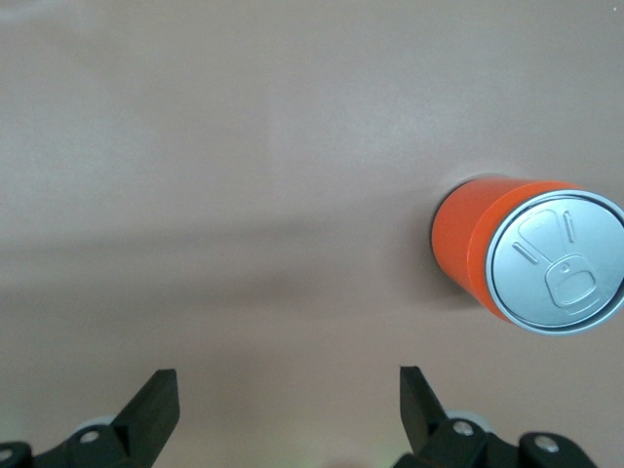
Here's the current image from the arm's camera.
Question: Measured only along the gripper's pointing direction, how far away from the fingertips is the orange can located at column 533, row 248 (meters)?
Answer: 0.245m

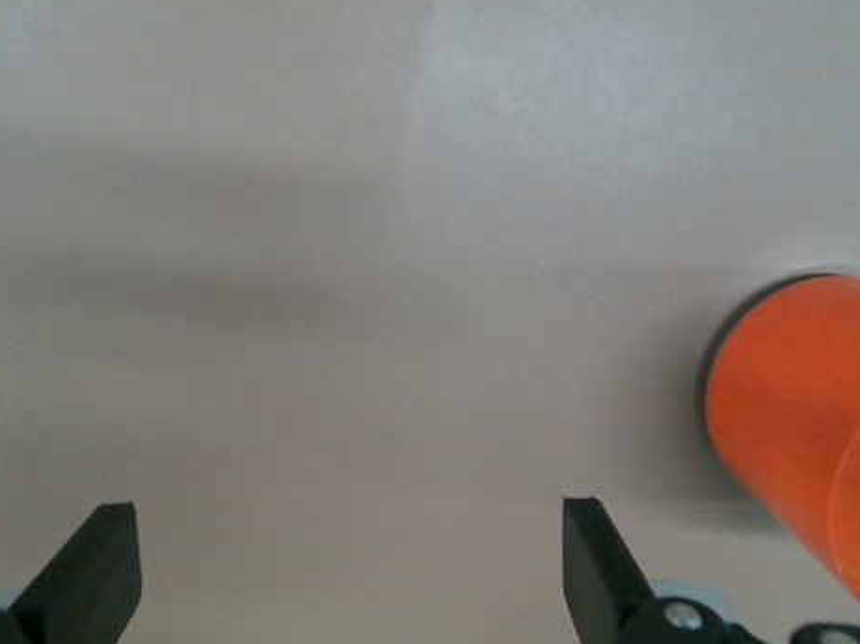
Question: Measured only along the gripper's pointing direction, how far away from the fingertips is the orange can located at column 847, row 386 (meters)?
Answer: 0.227m

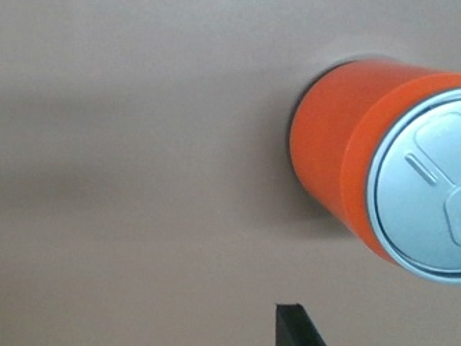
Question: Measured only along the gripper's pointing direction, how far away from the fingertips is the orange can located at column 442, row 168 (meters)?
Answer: 0.260m

